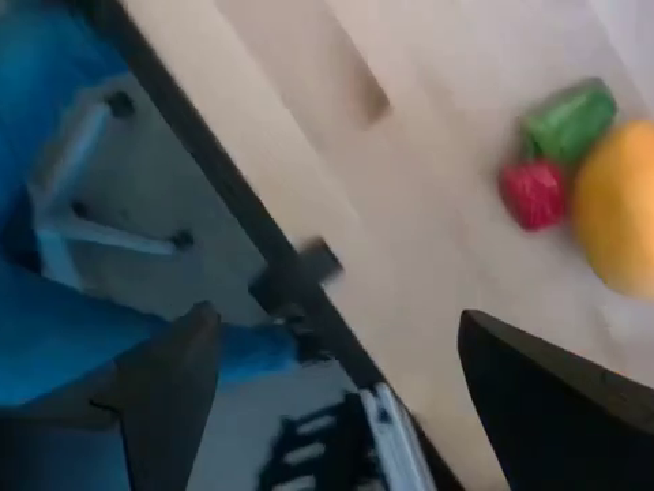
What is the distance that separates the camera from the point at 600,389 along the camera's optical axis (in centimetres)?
7.0

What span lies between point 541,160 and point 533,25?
61 millimetres

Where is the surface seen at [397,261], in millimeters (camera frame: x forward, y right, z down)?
(252, 39, 9)

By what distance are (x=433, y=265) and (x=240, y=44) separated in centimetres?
15.9

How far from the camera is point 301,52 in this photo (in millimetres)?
230

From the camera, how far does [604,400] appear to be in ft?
0.220

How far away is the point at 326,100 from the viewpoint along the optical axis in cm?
23.5

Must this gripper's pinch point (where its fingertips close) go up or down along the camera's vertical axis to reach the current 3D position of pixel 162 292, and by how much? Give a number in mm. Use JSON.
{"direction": "down", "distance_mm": 98}

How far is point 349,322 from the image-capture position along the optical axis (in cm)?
27.0

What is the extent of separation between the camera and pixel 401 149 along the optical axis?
0.766 feet

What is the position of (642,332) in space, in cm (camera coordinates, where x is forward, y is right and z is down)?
(23.7, 16.4, 4.5)

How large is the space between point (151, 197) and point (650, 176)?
3.272ft

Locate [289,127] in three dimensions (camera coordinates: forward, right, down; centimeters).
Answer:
(24.4, -2.1, -6.5)

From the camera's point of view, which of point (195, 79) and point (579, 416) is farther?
point (195, 79)

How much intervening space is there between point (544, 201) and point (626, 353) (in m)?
0.106

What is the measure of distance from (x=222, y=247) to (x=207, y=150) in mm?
776

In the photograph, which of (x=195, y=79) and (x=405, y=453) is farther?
(x=405, y=453)

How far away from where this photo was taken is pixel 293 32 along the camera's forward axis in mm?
228

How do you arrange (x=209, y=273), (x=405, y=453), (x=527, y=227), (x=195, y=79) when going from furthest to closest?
1. (x=209, y=273)
2. (x=405, y=453)
3. (x=195, y=79)
4. (x=527, y=227)

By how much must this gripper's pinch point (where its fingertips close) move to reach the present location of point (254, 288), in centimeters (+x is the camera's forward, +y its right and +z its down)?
(16.7, -5.1, 0.8)

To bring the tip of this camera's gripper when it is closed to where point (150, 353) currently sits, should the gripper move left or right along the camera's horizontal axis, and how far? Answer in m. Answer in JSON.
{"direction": "left", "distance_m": 0.036}

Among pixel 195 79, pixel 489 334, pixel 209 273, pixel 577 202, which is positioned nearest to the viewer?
pixel 489 334

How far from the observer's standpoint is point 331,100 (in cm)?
23.4

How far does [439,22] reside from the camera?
21.2 centimetres

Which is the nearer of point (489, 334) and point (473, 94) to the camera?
point (489, 334)

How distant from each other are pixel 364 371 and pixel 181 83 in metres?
0.203

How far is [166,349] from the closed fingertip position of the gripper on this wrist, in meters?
0.047
